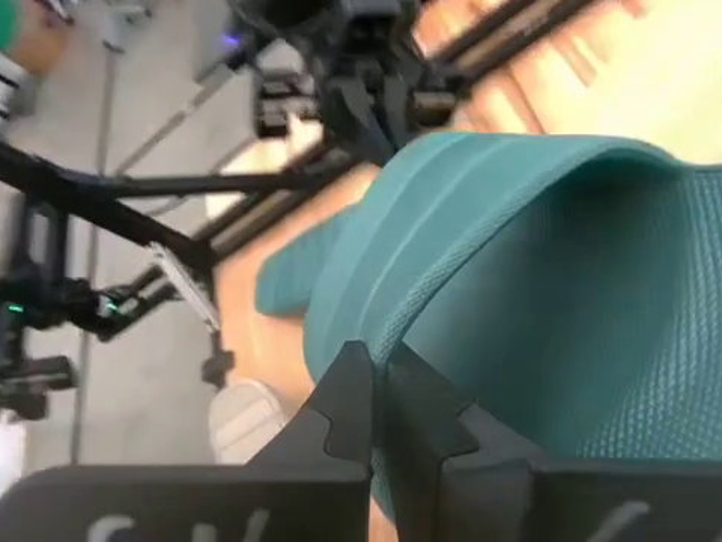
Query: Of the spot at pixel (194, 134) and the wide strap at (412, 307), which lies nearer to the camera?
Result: wide strap at (412, 307)
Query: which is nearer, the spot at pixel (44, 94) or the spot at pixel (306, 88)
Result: spot at pixel (306, 88)
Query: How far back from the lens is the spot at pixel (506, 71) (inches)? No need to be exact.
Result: 23
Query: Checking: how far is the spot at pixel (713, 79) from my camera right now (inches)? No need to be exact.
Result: 18
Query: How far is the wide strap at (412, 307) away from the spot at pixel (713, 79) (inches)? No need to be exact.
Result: 19
